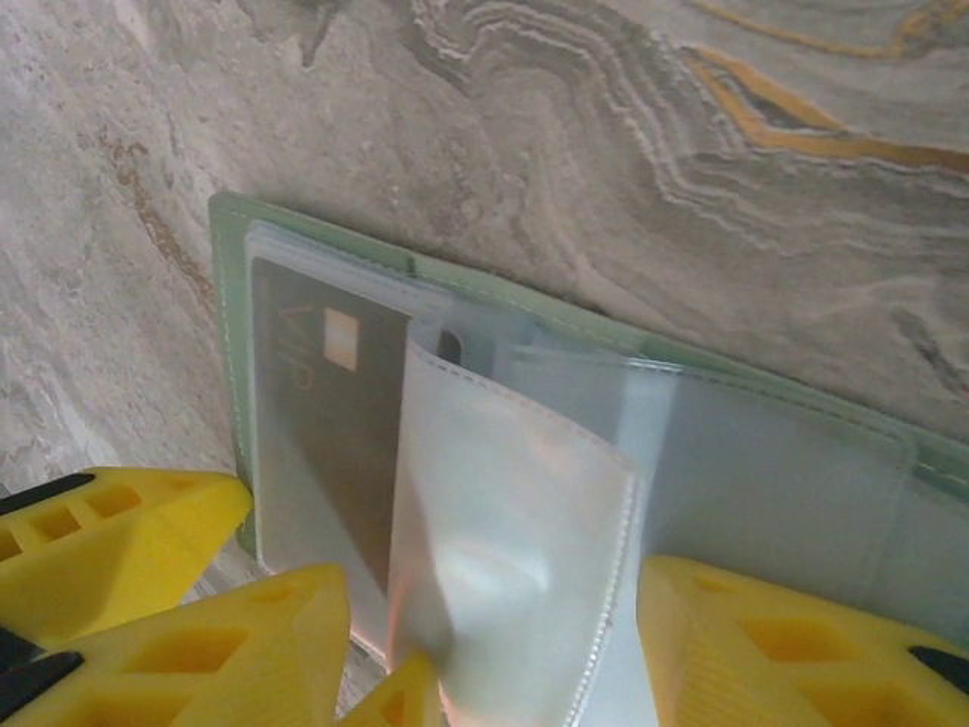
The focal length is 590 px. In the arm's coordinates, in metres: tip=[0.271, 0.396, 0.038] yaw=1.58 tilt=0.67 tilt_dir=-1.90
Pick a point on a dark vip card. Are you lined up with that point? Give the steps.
Dark vip card: at (327, 347)
Going straight down, the gripper lands at: (507, 576)
Gap right in the image ≈ -0.043 m
Gap up in the image ≈ 0.033 m
Image right, in the arm's axes = (cos(yaw), sin(yaw)) = (cos(1.58), sin(1.58)) = (-0.009, 1.000)
Image up, in the arm's axes = (-sin(yaw), cos(yaw)) = (-1.000, -0.009)
Move = gap right × image right + gap up × image up = -0.043 × (-0.009, 1.000) + 0.033 × (-1.000, -0.009) = (-0.033, -0.043) m
Target = tip + move = (0.271, 0.396) + (-0.033, -0.043) = (0.238, 0.353) m
Length of the move = √((-0.033)² + (-0.043)²) = 0.054 m
Lined up (within 0.02 m)? 0.054 ≥ 0.02, so no
